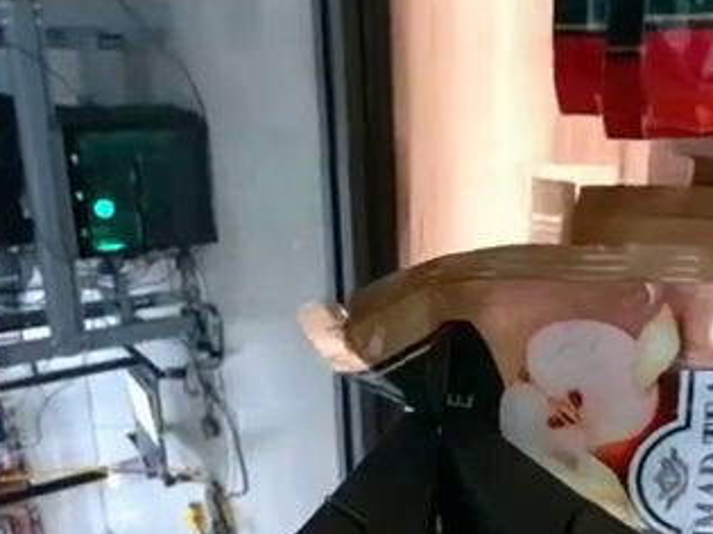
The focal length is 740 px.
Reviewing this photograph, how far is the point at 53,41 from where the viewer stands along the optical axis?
2875 millimetres

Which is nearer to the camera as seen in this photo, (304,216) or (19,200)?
(304,216)

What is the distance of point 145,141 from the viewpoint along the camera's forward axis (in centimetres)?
251.2

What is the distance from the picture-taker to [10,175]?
261.8 cm

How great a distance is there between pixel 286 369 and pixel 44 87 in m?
1.26

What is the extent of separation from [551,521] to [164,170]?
2.60 m

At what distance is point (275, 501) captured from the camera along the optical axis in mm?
2573

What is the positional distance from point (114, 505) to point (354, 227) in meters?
4.06

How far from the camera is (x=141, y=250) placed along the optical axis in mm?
2569

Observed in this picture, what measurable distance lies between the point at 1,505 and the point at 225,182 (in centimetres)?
173.4

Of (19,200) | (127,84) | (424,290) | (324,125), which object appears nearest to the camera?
(424,290)

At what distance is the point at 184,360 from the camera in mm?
3048

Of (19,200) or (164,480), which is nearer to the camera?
(19,200)

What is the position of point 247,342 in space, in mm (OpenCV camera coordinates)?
(-378, 268, 2563)

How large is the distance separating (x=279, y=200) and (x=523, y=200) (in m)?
2.02

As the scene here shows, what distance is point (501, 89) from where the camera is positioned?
0.694 ft

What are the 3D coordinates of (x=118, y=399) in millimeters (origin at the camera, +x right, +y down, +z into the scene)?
(-1113, 625, 3426)

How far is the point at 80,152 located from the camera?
2.44 metres

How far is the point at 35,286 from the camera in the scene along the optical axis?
2642 millimetres

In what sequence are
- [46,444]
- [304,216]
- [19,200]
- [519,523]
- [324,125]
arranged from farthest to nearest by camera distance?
[46,444]
[19,200]
[304,216]
[324,125]
[519,523]

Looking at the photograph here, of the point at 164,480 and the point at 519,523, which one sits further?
the point at 164,480

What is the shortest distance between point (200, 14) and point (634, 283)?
2.57 meters

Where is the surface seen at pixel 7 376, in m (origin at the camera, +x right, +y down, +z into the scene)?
(-1.490, 0.473, 3.134)
